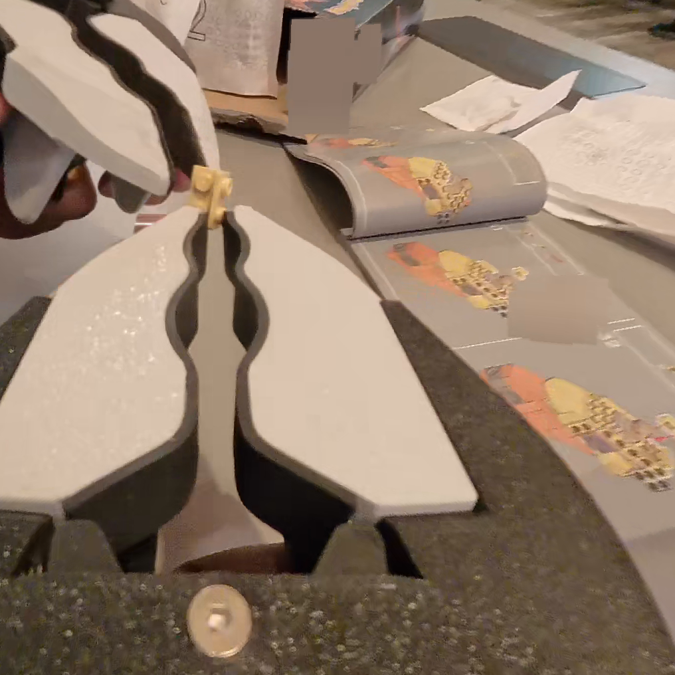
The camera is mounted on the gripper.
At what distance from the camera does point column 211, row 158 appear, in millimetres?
~145 mm
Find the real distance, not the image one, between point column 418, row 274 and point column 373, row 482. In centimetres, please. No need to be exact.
~25 cm
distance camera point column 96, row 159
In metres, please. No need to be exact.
~0.13 m
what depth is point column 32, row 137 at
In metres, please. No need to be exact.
~0.14 m
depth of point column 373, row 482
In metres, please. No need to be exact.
~0.07 m
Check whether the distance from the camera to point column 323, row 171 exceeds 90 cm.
no
